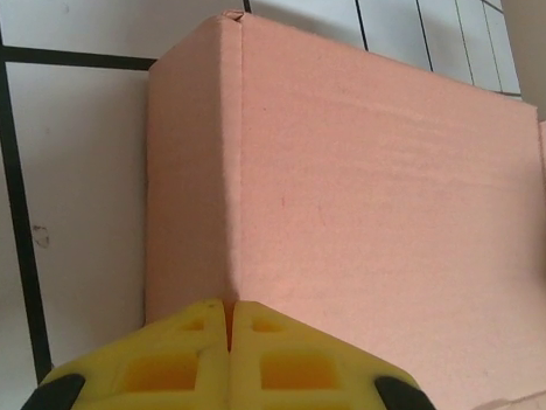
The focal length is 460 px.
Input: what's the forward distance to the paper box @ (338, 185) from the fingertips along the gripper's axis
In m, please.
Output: 0.044
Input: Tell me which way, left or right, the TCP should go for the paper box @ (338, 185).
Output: right
